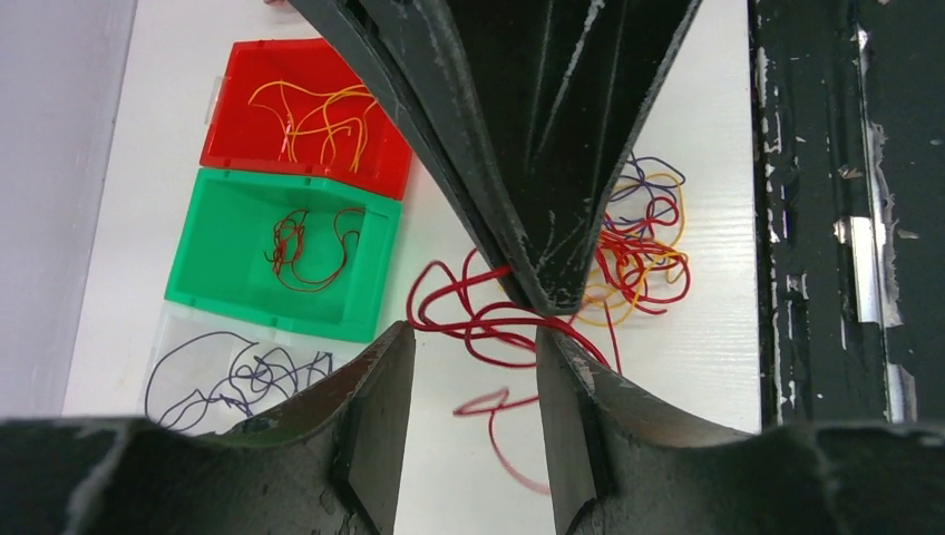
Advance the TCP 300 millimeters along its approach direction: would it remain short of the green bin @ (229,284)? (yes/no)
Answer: no
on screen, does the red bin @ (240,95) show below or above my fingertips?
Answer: above
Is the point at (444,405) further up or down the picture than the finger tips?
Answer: down
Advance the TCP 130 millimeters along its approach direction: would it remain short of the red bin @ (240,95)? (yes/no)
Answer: yes
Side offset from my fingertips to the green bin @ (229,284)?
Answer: left 233 millimeters
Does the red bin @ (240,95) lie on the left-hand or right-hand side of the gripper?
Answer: left
